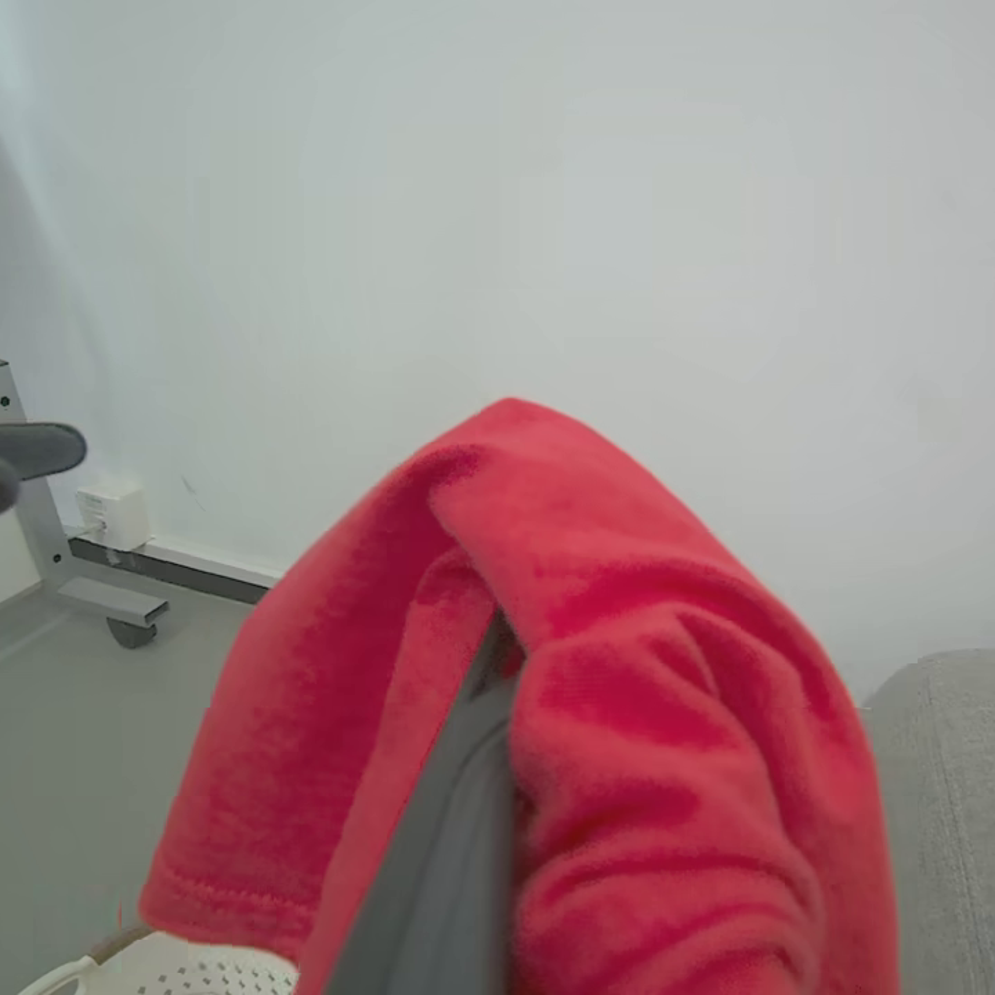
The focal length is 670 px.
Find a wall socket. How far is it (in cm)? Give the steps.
Position in the image: (112, 513)
Opposite edges: (106, 478), (123, 552)
Apparent span = sqrt((123 - 106)^2 + (552 - 478)^2) = 76 px
Actual span: about 10.9 cm
Distance = focal length * actual span / apparent span = 670 * 10.9 / 76 = 96.1 cm
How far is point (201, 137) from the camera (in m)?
0.696
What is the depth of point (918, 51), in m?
0.474
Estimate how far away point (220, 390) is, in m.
0.840
